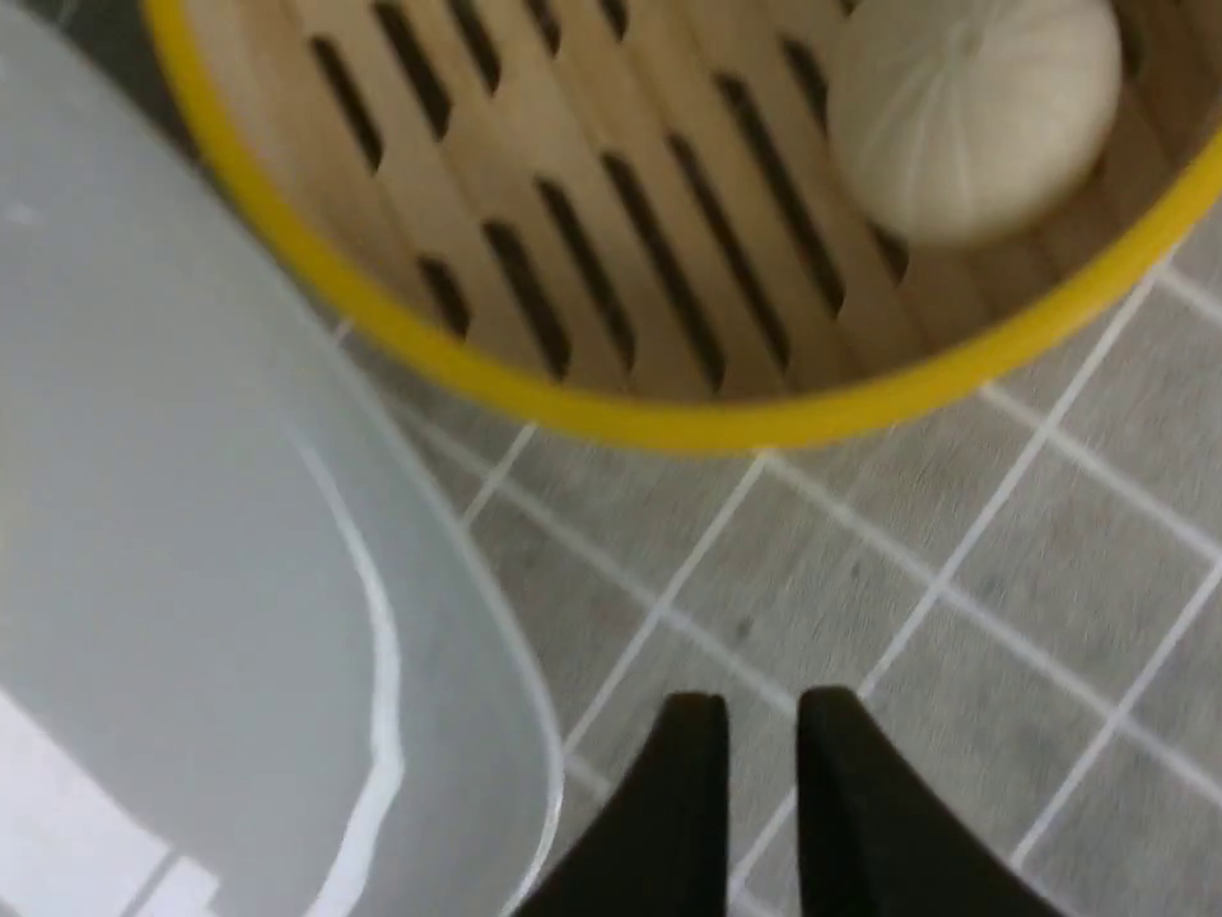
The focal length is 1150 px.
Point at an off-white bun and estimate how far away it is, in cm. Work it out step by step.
Pixel: (971, 115)
Endpoints: (828, 124), (1111, 124)
Span in the image = 1111 - 828 = 283 px
True span ≈ 5.2 cm
Depth = focal length · true span / span in the image = 1150 · 5.2 / 283 = 21.1 cm
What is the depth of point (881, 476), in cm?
26.5
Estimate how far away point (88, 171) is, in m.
0.268
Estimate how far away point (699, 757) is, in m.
0.099
